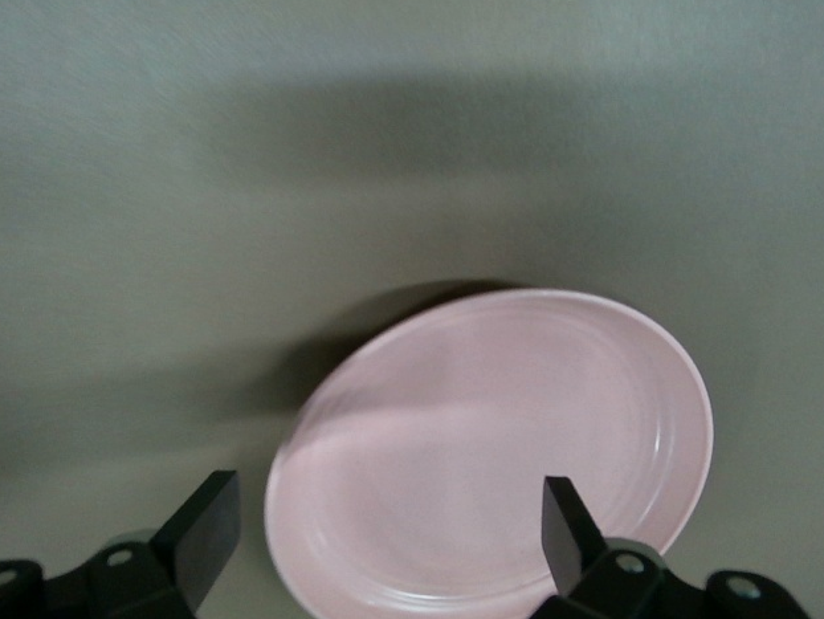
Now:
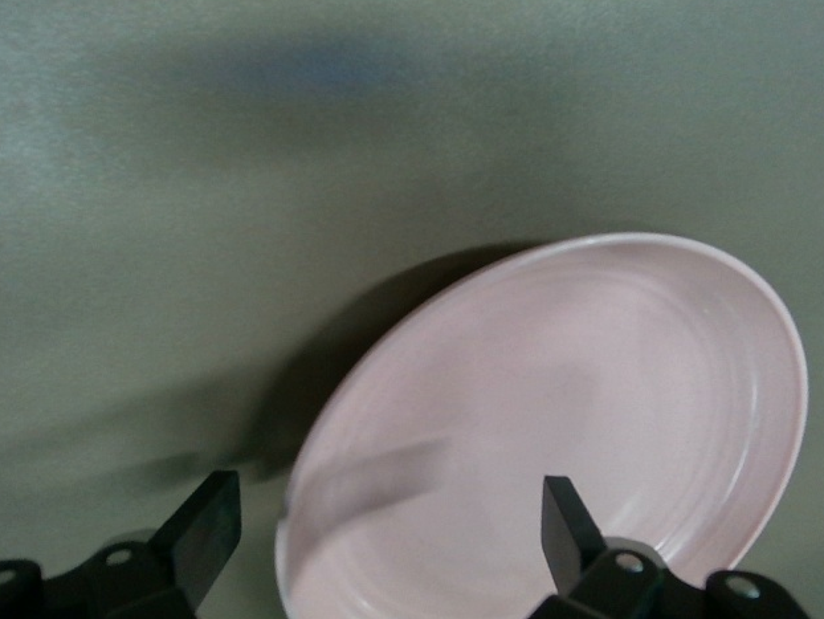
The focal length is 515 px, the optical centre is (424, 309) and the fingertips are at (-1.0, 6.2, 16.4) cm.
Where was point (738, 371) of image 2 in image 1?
[661, 419]
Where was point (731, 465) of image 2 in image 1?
[648, 496]
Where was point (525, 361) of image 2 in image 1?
[488, 376]
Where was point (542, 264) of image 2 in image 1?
[515, 302]
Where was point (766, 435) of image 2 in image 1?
[678, 476]
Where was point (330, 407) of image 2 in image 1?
[324, 386]
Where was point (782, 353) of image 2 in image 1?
[697, 412]
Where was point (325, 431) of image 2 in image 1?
[317, 406]
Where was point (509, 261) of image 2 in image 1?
[488, 295]
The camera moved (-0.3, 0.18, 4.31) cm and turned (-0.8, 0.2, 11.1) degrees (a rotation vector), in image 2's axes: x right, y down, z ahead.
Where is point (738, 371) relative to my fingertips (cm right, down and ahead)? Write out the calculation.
Same point in image 1: (661, 419)
Lens distortion: small
Corrected for the turn = (661, 419) rotated by (0.8, -0.2, -11.1) degrees = (674, 364)
Disparity in x = 674 − 738 = -64 px
Pixels from centre = 674 − 424 = 250 px
Depth = (focal length × move right − pixels from centre × move ahead) / disparity = (515 × (-0.3) − 250 × 4.31) / (-64) = (-154.5 − 1077.5) / (-64) = -1232 / (-64) = 19.2 cm
Right of the camera = (x − centre x) × depth / focal length = (738 − 424) × 19.2 / 515 = 11.7 cm
Down from the camera = (y − centre y) × depth / focal length = (371 − 309) × 19.2 / 515 = 2.3 cm
From the fingertips = (right, down, depth) − fingertips = (11.7, 2.3, 19.2) − (-1.0, 6.2, 16.4) = (12.7, -3.9, 2.8) cm
Between the fingers? no
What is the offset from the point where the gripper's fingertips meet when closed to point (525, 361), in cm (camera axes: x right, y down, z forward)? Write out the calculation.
Same point in image 1: (488, 376)
Lens distortion: small
Corrected for the turn = (488, 376) rotated by (0.8, -0.2, -11.1) degrees = (497, 355)
Disparity in x = 497 − 525 = -28 px
Pixels from centre = 497 − 424 = 73 px
Depth = (focal length × move right − pixels from centre × move ahead) / disparity = (515 × (-0.3) − 73 × 4.31) / (-28) = (-154.5 − 314.63) / (-28) = -469.13 / (-28) = 16.8 cm
Right of the camera = (x − centre x) × depth / focal length = (525 − 424) × 16.8 / 515 = 3.3 cm
Down from the camera = (y − centre y) × depth / focal length = (361 − 309) × 16.8 / 515 = 1.7 cm
From the fingertips = (right, down, depth) − fingertips = (3.3, 1.7, 16.8) − (-1.0, 6.2, 16.4) = (4.3, -4.5, 0.4) cm
Between the fingers? no
